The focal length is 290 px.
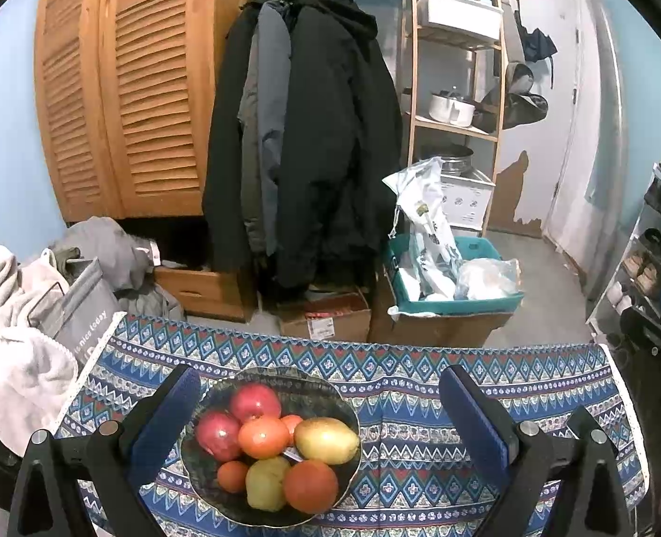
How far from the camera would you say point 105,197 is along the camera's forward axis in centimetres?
71.6

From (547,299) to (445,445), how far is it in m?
1.281

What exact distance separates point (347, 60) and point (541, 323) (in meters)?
1.283

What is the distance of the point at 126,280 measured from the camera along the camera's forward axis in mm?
690

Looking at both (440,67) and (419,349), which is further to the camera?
(440,67)

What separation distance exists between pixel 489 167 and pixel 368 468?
1201 millimetres

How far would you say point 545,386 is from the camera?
0.413 metres

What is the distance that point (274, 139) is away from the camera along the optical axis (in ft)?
1.844

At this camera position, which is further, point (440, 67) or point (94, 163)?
point (440, 67)

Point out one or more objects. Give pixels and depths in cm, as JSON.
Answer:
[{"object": "louvred wardrobe", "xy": [131, 96], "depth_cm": 54.2}, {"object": "dark bowl", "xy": [348, 412], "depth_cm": 35.4}, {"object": "blue patterned tablecloth", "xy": [415, 436], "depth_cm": 34.9}, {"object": "wooden shelf", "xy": [453, 128], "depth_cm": 73.6}]

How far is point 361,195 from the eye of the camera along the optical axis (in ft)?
2.234

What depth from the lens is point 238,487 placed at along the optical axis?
0.276m

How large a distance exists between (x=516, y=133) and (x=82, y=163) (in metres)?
2.097

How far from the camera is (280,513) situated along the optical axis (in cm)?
25.1

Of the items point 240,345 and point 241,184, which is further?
point 241,184

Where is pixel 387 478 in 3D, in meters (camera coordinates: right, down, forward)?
(0.076, 0.263, 0.291)

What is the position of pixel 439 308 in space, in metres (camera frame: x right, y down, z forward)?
(0.253, 0.090, 0.635)

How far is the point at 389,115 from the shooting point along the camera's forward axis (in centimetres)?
66.0
